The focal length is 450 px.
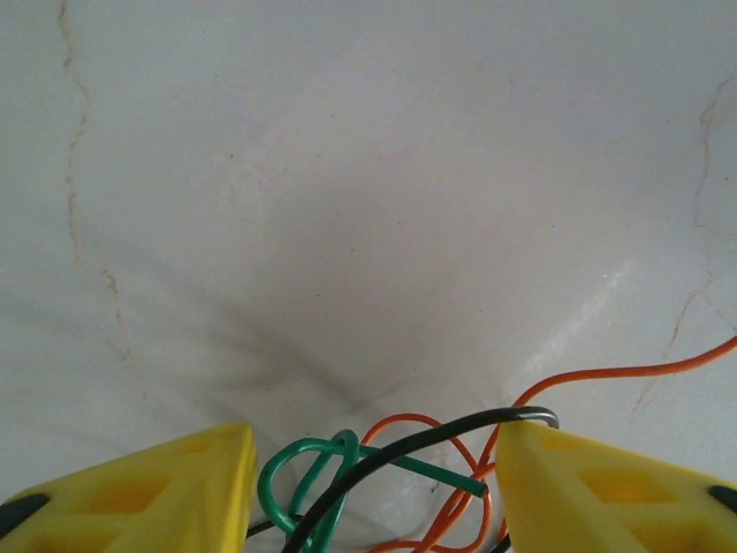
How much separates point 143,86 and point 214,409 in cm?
8.2

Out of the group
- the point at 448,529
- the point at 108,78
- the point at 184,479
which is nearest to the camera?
the point at 184,479

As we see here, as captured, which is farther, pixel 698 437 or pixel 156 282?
pixel 698 437

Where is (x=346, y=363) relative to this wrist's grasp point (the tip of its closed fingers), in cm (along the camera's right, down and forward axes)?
(-0.8, -1.2, 2.7)

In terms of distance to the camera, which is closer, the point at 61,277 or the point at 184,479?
the point at 184,479

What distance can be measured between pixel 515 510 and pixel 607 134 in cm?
9.6

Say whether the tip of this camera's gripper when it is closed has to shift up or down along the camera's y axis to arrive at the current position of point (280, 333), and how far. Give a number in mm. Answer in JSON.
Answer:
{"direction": "up", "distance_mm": 20}

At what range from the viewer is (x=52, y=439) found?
115mm

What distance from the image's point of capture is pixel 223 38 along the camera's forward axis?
10.7 centimetres

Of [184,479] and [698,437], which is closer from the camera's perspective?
[184,479]

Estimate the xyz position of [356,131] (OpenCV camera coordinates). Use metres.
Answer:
(-0.003, -0.036, 0.113)

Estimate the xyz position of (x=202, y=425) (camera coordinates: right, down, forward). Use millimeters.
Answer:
(-44, 40, 119)

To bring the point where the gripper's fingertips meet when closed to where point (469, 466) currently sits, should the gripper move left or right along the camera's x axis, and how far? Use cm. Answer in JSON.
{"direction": "right", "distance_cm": 2.7}

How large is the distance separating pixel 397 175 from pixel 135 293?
0.238ft

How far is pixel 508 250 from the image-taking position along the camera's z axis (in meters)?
0.12

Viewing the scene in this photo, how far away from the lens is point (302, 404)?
12.1cm

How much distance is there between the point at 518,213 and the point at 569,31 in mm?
48

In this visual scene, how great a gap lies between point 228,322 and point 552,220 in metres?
0.09

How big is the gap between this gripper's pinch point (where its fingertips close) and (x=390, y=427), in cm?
3.2

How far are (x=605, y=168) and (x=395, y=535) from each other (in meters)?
0.12

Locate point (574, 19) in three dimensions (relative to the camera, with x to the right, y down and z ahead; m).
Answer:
(0.053, -0.066, 0.115)

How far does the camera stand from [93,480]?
68mm

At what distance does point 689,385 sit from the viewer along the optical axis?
13.3 centimetres

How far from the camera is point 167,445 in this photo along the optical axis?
0.263 feet

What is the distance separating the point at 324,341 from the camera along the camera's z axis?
11.9 centimetres

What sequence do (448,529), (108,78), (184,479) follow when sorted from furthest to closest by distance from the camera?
(448,529) > (108,78) > (184,479)

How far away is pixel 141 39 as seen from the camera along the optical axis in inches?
4.15
